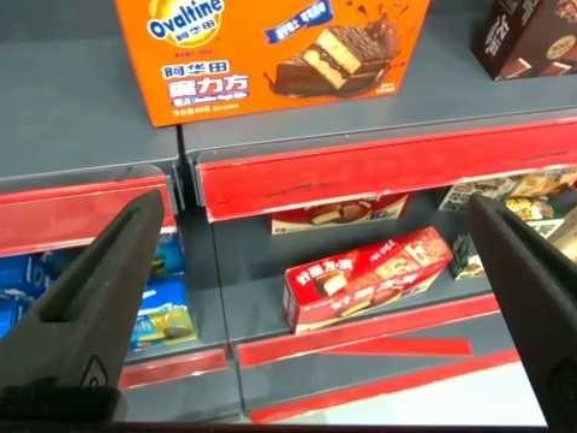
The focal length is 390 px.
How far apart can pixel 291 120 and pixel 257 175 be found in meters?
0.04

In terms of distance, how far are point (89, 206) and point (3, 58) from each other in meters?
0.16

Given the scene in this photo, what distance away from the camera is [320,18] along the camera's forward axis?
8.71 inches

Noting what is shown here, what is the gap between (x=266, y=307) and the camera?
610 mm

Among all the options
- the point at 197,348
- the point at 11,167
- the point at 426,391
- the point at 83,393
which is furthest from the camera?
the point at 426,391

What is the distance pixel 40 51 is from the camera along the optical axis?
0.30m

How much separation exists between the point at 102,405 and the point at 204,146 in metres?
0.20

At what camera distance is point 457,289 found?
0.68m

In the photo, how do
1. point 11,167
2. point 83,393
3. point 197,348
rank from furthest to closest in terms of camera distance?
point 197,348 → point 11,167 → point 83,393

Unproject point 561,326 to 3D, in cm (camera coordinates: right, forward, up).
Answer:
(5.4, 7.8, -2.2)

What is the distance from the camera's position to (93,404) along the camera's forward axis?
0.203 feet

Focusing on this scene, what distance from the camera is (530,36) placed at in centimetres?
27.1

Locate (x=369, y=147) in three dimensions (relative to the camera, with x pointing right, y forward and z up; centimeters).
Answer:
(5.5, 26.5, 4.7)

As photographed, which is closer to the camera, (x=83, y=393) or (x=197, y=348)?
(x=83, y=393)

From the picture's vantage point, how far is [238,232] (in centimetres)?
67.5

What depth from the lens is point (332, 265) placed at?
0.54m

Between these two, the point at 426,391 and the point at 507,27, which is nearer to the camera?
the point at 507,27

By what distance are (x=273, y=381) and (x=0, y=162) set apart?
2.571 ft

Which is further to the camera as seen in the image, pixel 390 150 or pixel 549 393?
pixel 390 150

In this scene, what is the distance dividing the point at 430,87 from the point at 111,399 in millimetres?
295

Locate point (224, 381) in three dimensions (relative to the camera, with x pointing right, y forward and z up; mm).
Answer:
(-139, 847, -357)

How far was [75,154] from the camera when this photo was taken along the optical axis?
25.2 centimetres

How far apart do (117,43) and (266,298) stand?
41.7 cm
